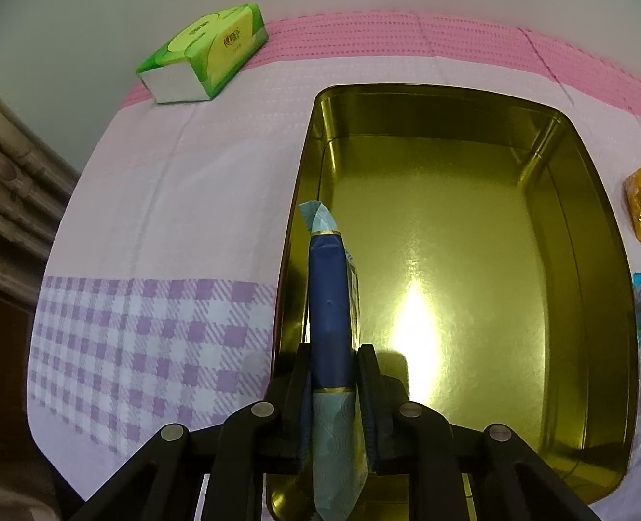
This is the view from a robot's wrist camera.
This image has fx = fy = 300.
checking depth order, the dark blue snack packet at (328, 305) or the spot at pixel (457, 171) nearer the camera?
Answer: dark blue snack packet at (328, 305)
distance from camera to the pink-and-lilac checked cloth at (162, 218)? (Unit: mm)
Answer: 212
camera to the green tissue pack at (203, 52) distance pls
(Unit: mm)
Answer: 223
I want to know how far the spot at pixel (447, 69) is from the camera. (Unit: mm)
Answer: 231
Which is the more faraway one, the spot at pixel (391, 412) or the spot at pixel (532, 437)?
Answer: spot at pixel (532, 437)
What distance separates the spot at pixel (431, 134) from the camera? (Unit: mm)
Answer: 192
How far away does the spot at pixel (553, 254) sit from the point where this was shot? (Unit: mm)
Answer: 151
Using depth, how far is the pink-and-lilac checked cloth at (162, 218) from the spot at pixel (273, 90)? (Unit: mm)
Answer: 158
